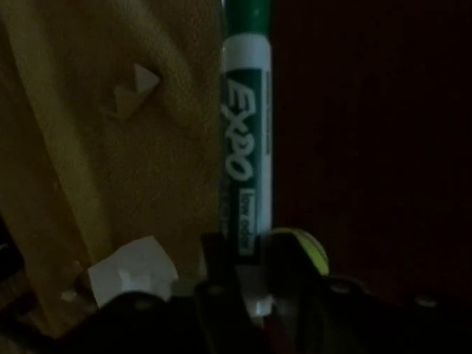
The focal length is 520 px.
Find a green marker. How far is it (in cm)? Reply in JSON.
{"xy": [244, 207], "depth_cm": 16.8}
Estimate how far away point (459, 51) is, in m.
0.327
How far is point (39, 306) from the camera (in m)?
0.646
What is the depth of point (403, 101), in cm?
35.5
